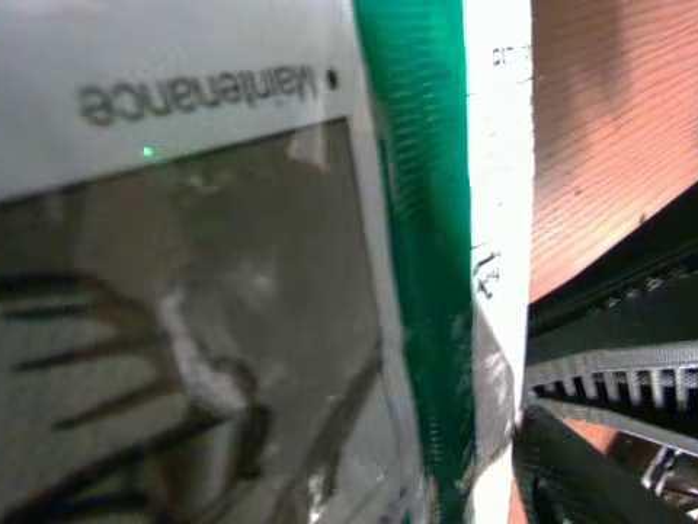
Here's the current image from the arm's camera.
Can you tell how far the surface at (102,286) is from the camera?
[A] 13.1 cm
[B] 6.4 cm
B
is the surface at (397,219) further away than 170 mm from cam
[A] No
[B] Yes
A
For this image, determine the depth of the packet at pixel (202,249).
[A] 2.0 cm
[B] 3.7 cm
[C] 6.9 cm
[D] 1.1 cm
C
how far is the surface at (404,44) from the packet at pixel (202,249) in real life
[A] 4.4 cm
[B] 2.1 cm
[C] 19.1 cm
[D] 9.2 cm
A
